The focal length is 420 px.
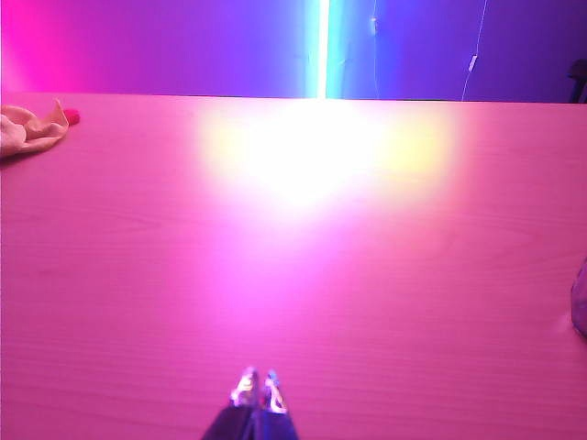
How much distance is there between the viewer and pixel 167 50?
171.6cm

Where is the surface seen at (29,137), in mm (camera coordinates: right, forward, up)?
(-347, 534, 106)

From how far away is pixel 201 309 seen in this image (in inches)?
11.71

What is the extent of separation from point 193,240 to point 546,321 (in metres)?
0.28

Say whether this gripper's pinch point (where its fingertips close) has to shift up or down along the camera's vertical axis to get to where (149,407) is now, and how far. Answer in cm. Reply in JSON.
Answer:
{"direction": "down", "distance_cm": 6.7}

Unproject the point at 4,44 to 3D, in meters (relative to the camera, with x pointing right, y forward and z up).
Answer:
(-1.241, 1.730, 0.739)

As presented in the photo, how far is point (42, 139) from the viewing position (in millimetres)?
532

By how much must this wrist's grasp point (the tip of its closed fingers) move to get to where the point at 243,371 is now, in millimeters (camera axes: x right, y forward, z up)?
(-26, 159, -54)

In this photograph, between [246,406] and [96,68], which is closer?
[246,406]

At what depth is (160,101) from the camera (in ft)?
2.28

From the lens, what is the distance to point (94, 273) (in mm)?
331

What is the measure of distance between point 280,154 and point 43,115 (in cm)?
38.7

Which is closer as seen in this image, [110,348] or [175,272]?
[110,348]

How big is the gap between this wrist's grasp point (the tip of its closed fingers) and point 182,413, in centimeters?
16.3

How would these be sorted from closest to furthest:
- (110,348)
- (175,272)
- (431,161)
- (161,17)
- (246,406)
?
1. (246,406)
2. (110,348)
3. (175,272)
4. (431,161)
5. (161,17)

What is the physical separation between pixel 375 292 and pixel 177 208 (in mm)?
215

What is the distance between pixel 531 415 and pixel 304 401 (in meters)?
0.12

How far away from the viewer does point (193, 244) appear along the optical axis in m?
0.36

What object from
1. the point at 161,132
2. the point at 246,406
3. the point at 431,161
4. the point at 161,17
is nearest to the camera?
the point at 246,406

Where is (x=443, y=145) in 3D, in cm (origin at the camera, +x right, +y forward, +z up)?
(18.2, 53.6, 9.7)

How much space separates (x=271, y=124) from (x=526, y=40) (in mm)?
1510

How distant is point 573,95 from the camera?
1.44m

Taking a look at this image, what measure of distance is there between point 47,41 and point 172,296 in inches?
73.91

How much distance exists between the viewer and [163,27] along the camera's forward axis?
1.67m

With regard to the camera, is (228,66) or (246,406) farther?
(228,66)

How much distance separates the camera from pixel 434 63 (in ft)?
5.64

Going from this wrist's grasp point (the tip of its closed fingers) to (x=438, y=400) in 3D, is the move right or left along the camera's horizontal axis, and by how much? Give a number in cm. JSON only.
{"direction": "right", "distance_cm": 8.7}
